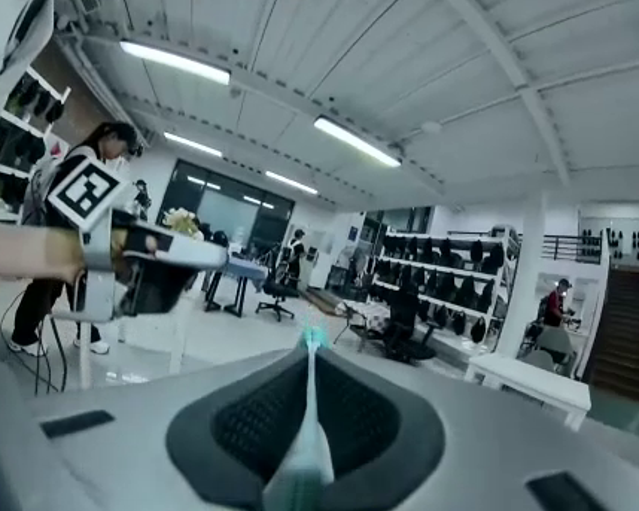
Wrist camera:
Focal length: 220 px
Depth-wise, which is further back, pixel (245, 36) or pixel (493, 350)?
I'd go with pixel (493, 350).
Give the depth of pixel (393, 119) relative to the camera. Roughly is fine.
Its depth is about 2.3 m.
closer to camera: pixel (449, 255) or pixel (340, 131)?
Pixel (340, 131), it seems.
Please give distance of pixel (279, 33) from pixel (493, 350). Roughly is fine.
Close to 4.1 m.
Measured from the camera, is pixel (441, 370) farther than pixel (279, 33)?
yes
